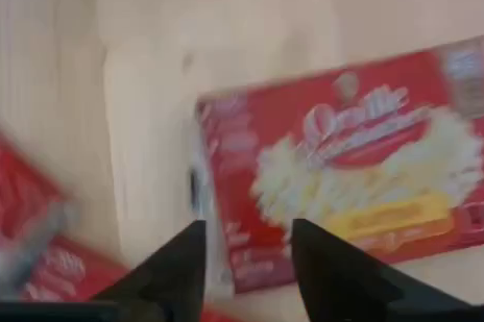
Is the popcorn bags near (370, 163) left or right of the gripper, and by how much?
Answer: Right by 2.5in.
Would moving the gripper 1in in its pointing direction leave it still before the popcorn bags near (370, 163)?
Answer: Yes.
